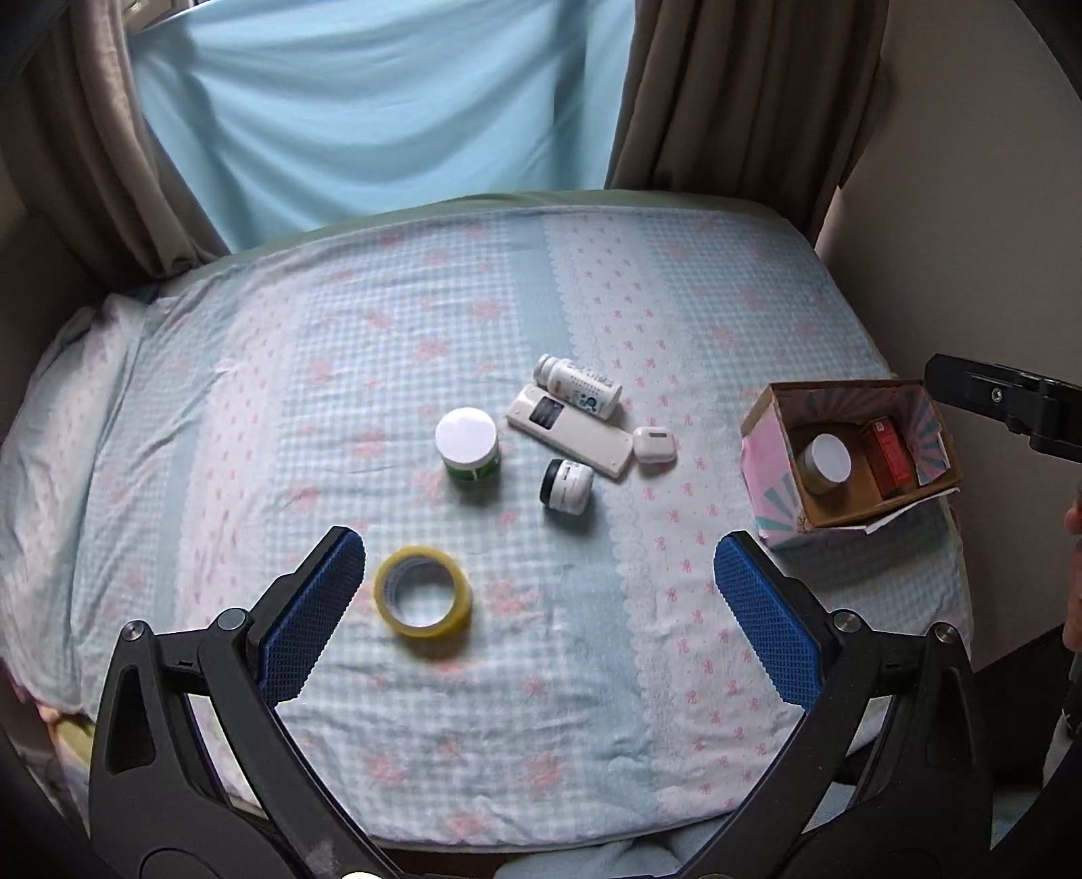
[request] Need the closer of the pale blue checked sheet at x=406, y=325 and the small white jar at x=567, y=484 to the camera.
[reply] small white jar
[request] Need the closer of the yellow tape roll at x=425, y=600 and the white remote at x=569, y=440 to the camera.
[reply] yellow tape roll
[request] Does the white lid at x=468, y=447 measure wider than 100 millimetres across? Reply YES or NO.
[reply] NO.
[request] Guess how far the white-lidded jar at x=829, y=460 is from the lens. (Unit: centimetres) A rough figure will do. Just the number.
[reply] 43
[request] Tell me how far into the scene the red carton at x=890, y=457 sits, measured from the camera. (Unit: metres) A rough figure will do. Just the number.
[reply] 0.43
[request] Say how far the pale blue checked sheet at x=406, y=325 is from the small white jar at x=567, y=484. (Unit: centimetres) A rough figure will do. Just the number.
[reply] 35
